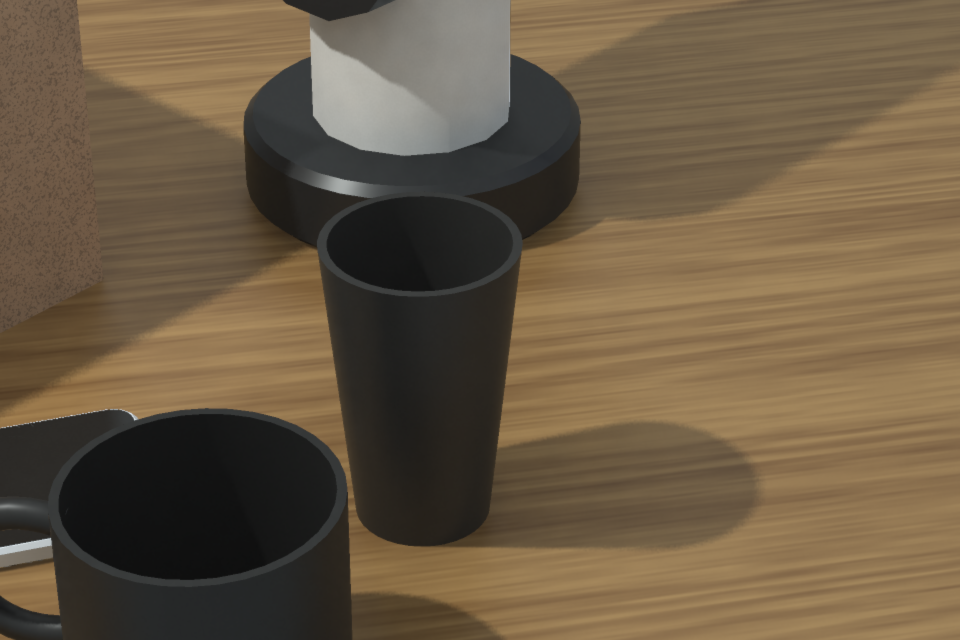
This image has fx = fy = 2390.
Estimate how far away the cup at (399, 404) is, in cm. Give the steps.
Real span ≈ 11.6 cm
Edges: (383, 538), (426, 192)
Span in pixels = √((426 - 383)² + (538 - 192)²) = 349 px
Depth = focal length × real span / span in pixels = 2390 × 11.6 / 349 = 79.4 cm
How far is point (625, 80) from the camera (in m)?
1.085
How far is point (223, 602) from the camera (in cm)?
66.3
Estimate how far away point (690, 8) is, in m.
1.150
